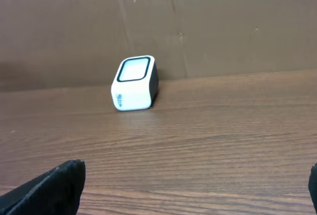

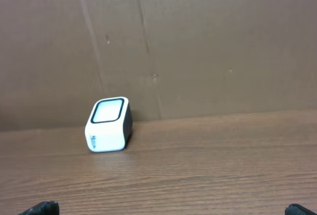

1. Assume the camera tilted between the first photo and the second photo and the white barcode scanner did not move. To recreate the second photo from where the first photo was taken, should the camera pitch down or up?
up
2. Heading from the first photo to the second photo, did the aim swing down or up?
up
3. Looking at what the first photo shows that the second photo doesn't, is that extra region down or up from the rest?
down
